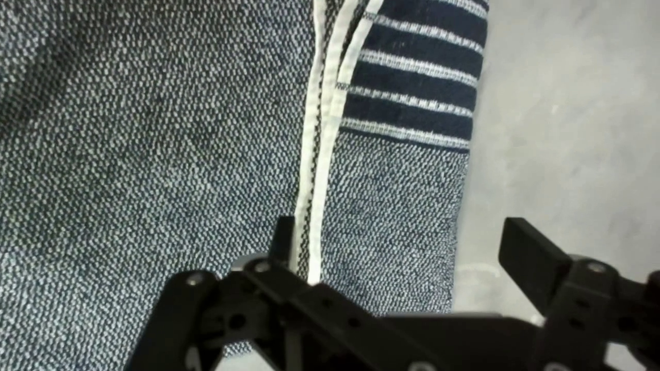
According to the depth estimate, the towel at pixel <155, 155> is 208 millimetres from the camera.
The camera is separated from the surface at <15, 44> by 177 millimetres.
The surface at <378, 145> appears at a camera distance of 239 millimetres.
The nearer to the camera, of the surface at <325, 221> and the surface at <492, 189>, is the surface at <325, 221>.
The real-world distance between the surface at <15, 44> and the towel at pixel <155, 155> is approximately 77 millimetres.
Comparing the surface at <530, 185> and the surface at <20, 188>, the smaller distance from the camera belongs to the surface at <20, 188>.
